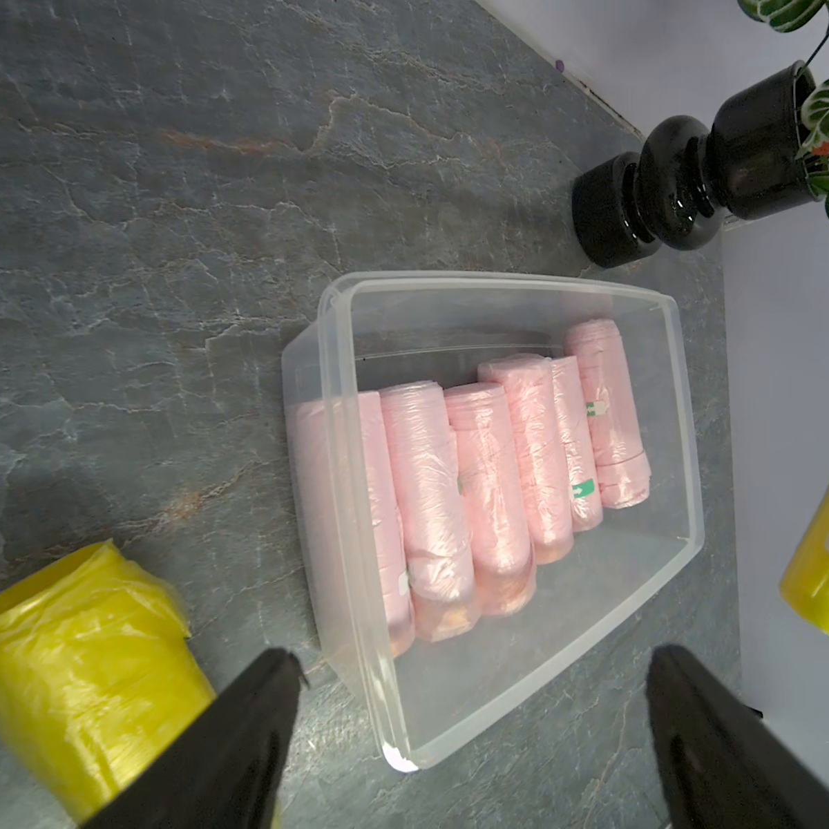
Q1. Suppose a robot drags the black vase a little to the left. Relative to the image, is that toward the centre or away from the centre?
(1) away from the centre
(2) toward the centre
A1. (2)

Q2. Is pulling the yellow roll at (x=70, y=658) to the right in the photo a way to move it away from the pink roll at (x=476, y=404)?
(1) no
(2) yes
A2. (1)

Q3. If you kept only the pixel columns with index below width / 2, would the yellow roll at (x=70, y=658) still be visible?
(1) yes
(2) no
A3. (1)

Q4. Which direction, left or right as seen in the image, should the black vase be nudged to get it closer to the pink roll at (x=476, y=404)?
(1) left
(2) right
A4. (1)

